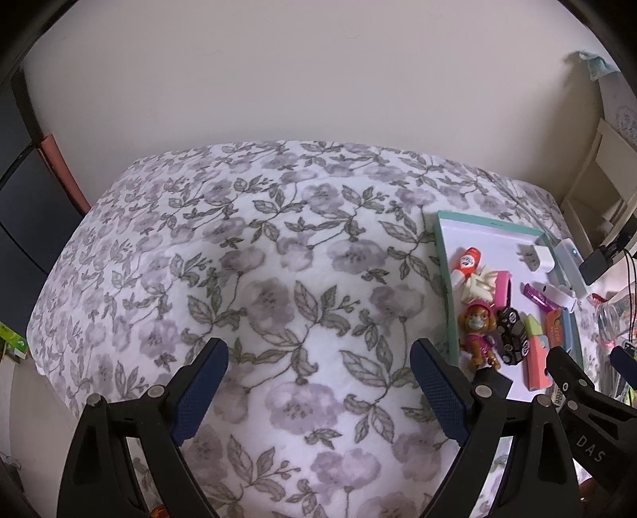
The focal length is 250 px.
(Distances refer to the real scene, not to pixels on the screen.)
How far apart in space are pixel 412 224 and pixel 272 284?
0.723ft

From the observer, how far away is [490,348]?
0.210 meters

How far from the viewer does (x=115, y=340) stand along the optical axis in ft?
0.884

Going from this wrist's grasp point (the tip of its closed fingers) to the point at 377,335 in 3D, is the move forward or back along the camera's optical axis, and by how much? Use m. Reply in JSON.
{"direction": "forward", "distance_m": 0.129}

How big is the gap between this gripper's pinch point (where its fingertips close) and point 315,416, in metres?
0.139

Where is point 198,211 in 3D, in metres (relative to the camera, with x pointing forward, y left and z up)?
(0.399, 0.216, 0.113)

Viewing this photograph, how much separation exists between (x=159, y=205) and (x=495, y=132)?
75.1 cm

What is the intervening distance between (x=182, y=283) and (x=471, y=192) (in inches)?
20.34

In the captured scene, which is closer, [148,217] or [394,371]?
[394,371]

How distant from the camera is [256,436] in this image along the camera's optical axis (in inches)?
8.17

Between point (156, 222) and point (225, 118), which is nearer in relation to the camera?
point (156, 222)

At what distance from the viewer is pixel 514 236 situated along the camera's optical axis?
31.0 centimetres

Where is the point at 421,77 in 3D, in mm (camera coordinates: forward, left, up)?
(332, -203, 385)

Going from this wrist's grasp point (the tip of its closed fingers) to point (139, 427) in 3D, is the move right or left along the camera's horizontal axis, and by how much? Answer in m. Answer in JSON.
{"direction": "left", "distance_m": 0.055}

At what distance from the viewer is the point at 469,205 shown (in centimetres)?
36.0

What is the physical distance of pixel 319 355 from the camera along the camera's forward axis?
25.3 cm

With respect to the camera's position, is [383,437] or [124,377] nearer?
[383,437]

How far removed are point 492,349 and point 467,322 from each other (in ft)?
0.145

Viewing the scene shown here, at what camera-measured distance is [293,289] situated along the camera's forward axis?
29.8cm

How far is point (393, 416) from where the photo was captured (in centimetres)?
21.0

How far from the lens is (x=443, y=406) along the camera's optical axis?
7.6 centimetres

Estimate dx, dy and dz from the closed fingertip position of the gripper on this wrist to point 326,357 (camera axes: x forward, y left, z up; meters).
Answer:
(0.121, -0.010, -0.054)

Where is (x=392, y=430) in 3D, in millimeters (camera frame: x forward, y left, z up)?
(202, -76, -158)

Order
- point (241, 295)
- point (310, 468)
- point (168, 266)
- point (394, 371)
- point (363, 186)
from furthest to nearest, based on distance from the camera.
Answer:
point (363, 186) > point (168, 266) > point (241, 295) > point (394, 371) > point (310, 468)

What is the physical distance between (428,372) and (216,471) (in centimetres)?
24.7

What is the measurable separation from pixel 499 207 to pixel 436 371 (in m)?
0.425

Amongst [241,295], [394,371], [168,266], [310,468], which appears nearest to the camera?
[310,468]
